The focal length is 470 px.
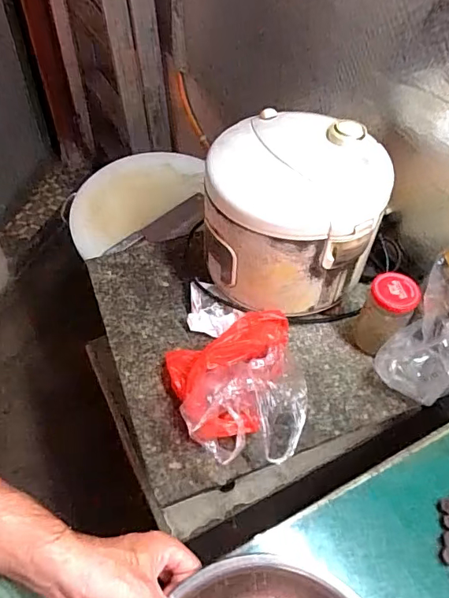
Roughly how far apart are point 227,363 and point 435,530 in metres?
0.317

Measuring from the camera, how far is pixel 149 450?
61.7 centimetres

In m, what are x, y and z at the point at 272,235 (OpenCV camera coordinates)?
(0.061, -0.081, 0.598)

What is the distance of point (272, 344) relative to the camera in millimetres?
634

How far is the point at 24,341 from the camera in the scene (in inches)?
65.08

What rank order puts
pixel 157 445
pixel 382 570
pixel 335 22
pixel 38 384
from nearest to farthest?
pixel 382 570 < pixel 157 445 < pixel 335 22 < pixel 38 384

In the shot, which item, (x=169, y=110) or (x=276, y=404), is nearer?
(x=276, y=404)

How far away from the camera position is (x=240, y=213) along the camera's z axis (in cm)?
61.3

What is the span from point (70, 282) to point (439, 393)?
1476mm

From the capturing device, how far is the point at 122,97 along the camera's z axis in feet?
5.125

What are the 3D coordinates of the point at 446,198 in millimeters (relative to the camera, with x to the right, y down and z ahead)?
(338, -153, 716)

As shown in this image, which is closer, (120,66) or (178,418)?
(178,418)

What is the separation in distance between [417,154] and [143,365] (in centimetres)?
51.6

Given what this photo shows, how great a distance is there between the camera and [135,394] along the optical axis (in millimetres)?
667

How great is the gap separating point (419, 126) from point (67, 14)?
1.276 m

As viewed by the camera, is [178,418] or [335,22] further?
[335,22]

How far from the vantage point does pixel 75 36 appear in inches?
59.85

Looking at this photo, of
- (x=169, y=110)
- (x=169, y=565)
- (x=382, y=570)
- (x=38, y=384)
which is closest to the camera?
(x=169, y=565)

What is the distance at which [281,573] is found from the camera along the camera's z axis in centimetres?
42.5

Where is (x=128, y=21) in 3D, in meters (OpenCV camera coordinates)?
(-0.260, -0.748, 1.265)

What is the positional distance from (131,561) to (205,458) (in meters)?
0.240

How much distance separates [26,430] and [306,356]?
105.9 cm

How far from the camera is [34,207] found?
6.064ft
